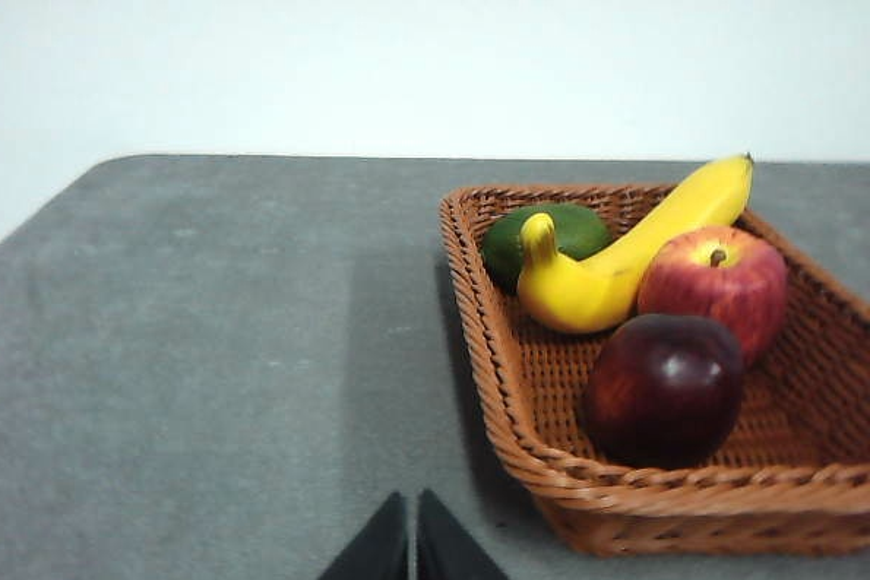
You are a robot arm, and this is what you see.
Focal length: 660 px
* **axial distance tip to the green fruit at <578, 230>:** 298 millimeters
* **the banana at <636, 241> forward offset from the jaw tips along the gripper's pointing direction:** 276 millimeters
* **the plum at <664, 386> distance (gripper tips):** 165 millimeters
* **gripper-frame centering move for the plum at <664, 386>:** right by 96 millimeters and down by 32 millimeters
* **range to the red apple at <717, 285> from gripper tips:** 245 millimeters
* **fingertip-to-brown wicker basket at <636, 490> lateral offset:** right by 70 millimeters
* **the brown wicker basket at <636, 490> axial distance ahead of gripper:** 77 millimeters
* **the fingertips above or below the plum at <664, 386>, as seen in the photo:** below
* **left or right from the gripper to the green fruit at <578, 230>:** right
